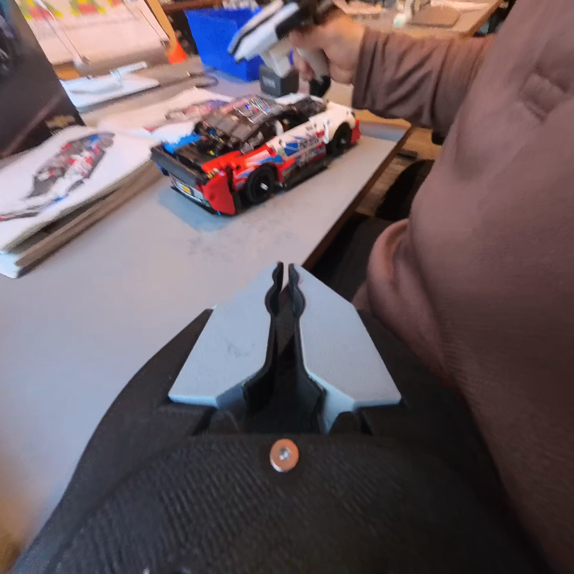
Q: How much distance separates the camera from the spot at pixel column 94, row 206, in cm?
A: Around 27.1 centimetres.
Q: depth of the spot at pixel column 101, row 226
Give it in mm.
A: Around 273 millimetres.
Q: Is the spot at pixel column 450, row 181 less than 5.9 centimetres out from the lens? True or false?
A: False.
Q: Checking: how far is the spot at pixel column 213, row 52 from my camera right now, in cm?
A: Around 65.7 centimetres.
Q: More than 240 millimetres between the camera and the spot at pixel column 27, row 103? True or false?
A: True.
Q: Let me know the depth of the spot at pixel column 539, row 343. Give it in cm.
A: Around 7.5 centimetres.
